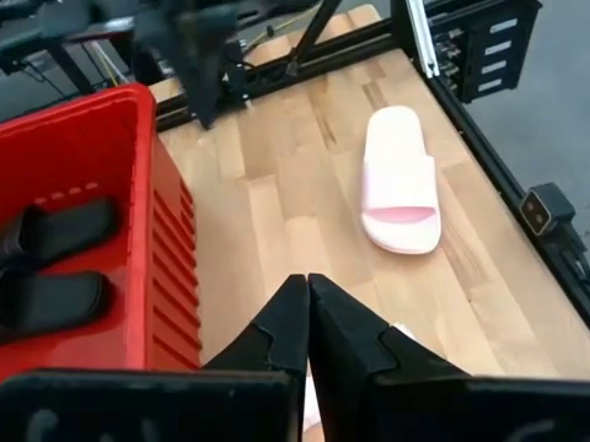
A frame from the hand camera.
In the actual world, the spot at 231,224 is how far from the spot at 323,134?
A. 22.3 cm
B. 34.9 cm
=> A. 22.3 cm
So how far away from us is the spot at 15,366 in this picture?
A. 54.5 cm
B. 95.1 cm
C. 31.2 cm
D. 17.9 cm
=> A. 54.5 cm
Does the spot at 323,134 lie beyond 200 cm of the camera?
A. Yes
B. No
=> B. No
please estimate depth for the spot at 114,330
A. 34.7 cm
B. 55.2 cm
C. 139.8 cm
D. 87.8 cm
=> B. 55.2 cm
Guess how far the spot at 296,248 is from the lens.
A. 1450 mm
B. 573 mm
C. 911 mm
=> B. 573 mm
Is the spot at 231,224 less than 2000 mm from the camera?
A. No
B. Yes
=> B. Yes
